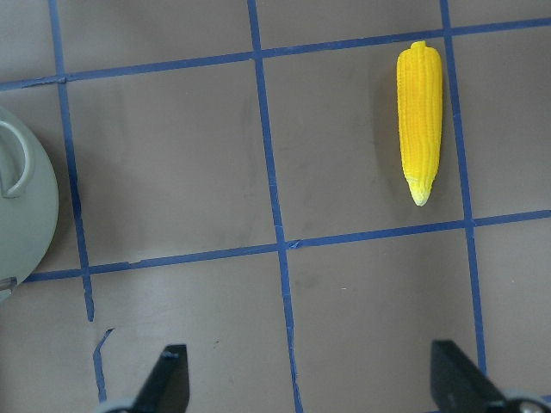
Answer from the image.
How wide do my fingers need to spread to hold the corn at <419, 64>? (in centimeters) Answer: 4.6 cm.
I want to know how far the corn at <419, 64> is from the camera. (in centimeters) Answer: 44.7 cm.
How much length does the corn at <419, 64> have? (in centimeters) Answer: 18.9 cm.
